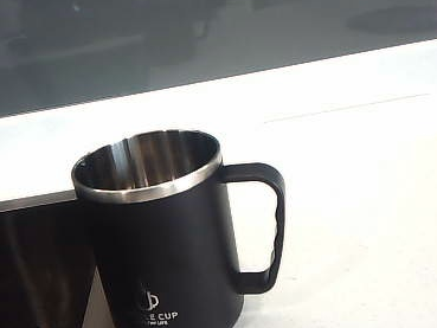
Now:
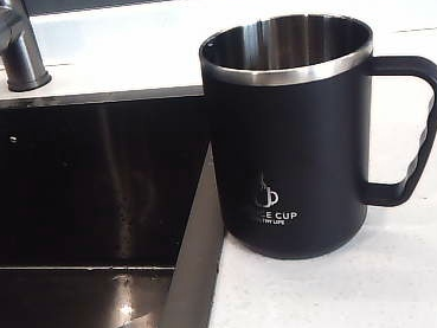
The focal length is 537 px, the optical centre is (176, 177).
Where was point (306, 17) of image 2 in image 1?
[164, 132]
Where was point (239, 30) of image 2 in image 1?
[108, 149]
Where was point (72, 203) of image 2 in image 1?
out of view
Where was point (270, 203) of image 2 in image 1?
[152, 305]
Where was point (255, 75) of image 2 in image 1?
[124, 194]
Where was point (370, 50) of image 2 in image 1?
[219, 160]
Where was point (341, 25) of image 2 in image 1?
[194, 139]
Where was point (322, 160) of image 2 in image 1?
[193, 261]
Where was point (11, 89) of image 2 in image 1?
out of view
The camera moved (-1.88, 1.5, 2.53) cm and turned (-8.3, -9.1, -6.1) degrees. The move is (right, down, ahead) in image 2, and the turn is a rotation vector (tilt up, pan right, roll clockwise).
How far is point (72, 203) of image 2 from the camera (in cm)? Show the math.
Same point in image 1: out of view, so can't triangulate
Estimated depth ≈ 54.5 cm
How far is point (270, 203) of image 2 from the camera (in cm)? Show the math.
Same point in image 1: (152, 305)
Lens distortion: small
Without the rotation = (152, 305) rotated by (8.3, 9.1, 6.1) degrees = (228, 227)
Shift in x = 228 - 270 = -42 px
Pixels from centre = 228 - 176 = 52 px
Depth = (focal length × move right - pixels from centre × move ahead) / shift = (537 × (-1.88) - 52 × 2.53) / (-42) = (-1009.56 - 131.56) / (-42) = -1141.12 / (-42) = 27.2 cm
